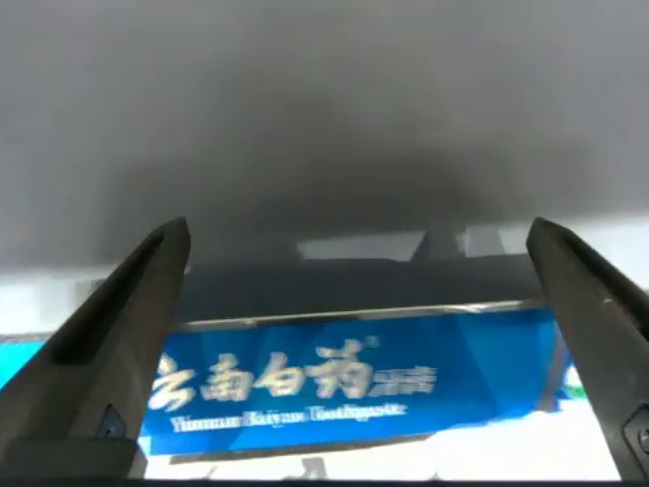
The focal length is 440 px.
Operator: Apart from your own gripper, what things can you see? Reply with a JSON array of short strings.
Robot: ["blue Yunnan Baiyao toothpaste box", "shiny grey surface", "teal item at the left edge"]
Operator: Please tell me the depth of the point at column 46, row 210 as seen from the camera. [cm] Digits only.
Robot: 16.7
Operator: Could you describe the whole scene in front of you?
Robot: My two dark gripper fingers are on either side of a blue Yunnan Baiyao toothpaste box with pale lettering in Chinese and English. Behind it is a smooth, shiny grey surface with dark and bright reflections, and the area below the box is bright white. A bit of something teal shows at the left edge, and a small patch of green shows on the right.
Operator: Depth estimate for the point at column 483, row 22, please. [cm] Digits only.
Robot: 18.5
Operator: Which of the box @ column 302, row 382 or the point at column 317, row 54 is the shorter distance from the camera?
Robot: box @ column 302, row 382
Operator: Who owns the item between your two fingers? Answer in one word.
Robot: Unknown
